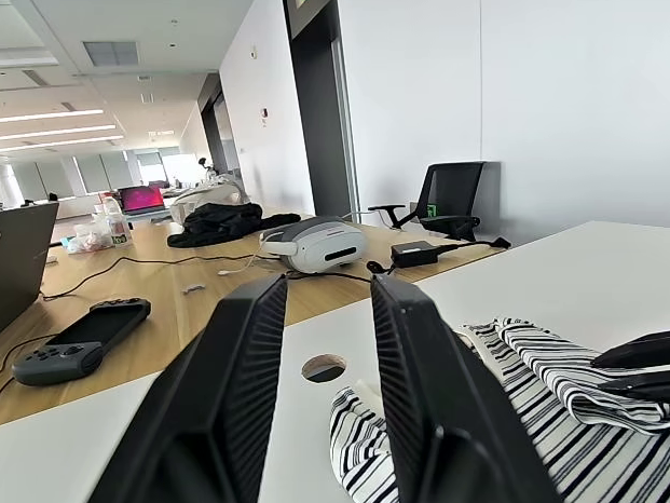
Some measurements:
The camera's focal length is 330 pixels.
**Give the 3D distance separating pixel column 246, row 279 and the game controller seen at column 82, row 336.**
Somewhere around 298 millimetres.

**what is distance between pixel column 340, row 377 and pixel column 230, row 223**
Roughly 986 millimetres.

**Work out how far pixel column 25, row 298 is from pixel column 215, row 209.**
roughly 685 millimetres

